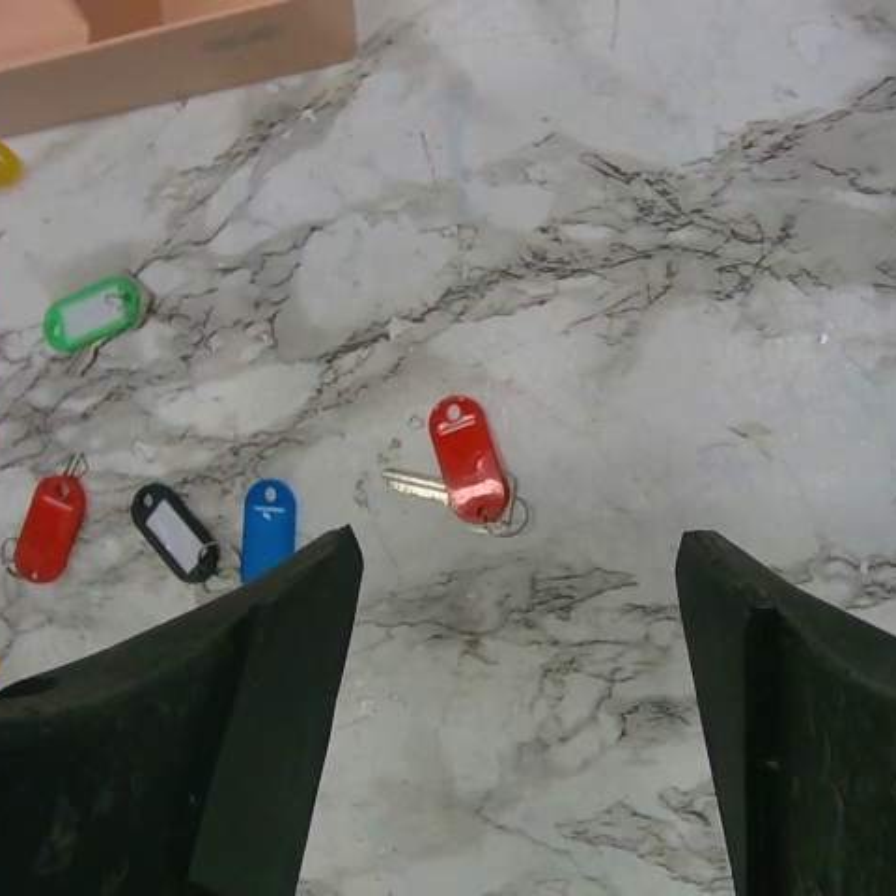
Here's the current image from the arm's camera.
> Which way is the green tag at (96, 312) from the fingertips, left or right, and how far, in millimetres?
Best guess: 180 millimetres to the left.
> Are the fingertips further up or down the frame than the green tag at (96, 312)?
The fingertips are further down in the frame.
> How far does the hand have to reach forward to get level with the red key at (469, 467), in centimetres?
8.9 centimetres.
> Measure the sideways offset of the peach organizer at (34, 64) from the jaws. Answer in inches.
About 6.9 inches to the left, I think.
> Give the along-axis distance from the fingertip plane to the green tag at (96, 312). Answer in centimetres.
15.9 centimetres forward.
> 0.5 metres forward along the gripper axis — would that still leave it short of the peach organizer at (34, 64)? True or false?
false
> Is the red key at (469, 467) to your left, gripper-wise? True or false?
true
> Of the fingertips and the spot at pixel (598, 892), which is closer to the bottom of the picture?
The spot at pixel (598, 892) is closer to the bottom edge than the fingertips.
